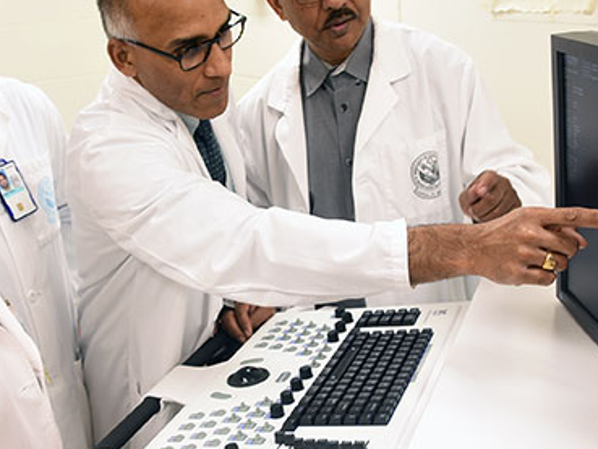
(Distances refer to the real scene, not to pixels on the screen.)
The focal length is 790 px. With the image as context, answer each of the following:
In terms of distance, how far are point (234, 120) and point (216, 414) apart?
0.81 meters

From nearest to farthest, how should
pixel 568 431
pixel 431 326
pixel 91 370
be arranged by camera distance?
1. pixel 568 431
2. pixel 431 326
3. pixel 91 370

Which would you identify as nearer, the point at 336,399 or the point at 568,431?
the point at 568,431

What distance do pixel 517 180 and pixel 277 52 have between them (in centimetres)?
176

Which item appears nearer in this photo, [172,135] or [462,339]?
[462,339]

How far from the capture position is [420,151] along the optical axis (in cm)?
178

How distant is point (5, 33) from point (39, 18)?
17cm

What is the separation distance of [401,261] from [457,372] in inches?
7.2

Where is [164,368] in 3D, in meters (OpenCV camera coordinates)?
(-0.24, 0.26, 1.41)

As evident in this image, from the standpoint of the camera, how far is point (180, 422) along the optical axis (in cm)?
111

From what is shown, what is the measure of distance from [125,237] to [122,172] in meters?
0.11

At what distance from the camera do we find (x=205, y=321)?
146cm

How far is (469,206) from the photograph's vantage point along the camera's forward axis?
1410 millimetres

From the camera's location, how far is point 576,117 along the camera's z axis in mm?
1108

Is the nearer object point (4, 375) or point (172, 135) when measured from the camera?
point (4, 375)

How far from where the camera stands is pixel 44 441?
1.09 meters

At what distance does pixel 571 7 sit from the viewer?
199cm

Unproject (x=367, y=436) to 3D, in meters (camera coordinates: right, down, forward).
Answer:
(0.08, 0.26, 0.99)

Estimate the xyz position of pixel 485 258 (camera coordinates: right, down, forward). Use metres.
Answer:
(0.26, 0.05, 1.11)

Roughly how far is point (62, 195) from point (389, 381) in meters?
1.09

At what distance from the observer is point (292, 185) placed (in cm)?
184

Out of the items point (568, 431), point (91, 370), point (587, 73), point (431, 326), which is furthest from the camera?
point (91, 370)

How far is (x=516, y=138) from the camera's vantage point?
2234 millimetres
